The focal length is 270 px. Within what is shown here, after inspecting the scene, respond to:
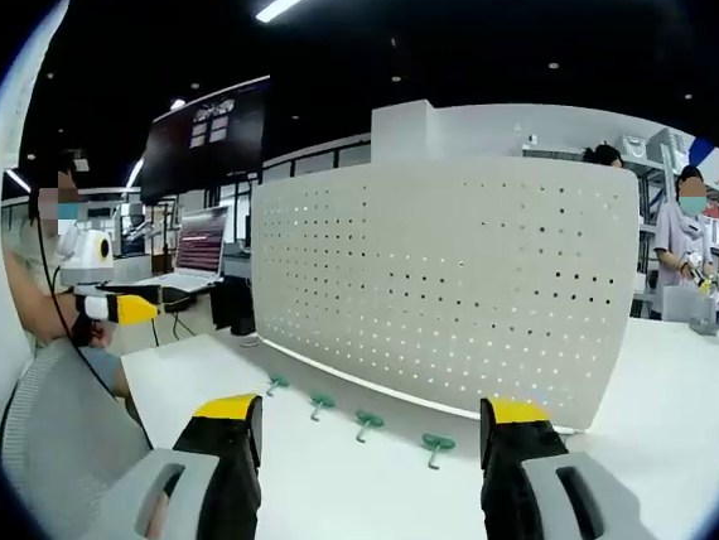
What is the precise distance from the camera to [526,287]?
0.933ft

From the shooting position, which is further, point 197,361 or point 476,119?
point 476,119

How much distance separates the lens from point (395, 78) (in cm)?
219.7

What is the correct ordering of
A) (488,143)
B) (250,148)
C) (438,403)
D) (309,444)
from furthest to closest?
1. (488,143)
2. (250,148)
3. (438,403)
4. (309,444)

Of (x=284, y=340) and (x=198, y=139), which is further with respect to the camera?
(x=198, y=139)

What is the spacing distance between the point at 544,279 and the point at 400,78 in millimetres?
2795

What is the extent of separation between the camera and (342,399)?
0.40 meters

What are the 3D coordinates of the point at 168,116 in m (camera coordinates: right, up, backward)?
(-0.749, 0.600, -0.712)

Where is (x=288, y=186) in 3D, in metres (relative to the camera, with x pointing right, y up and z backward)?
(-0.142, 0.167, -0.500)

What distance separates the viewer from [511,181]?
11.02 inches

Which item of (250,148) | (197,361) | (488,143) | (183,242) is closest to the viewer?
(197,361)

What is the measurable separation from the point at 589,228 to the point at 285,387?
0.52 meters

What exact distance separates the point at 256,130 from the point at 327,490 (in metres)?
0.83

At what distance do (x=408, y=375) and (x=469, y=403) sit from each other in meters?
0.11

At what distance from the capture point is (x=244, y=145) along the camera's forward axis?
67.6 cm

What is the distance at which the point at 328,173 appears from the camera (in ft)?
1.44

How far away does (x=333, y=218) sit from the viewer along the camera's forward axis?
44.3 cm

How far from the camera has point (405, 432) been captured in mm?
318

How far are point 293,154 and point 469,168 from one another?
492.1 cm

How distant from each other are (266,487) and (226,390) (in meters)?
0.23

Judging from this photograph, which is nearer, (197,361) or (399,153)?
(197,361)

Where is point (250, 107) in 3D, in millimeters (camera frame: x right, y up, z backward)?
(-336, 496, -659)

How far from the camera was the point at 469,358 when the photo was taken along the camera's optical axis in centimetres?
33.5
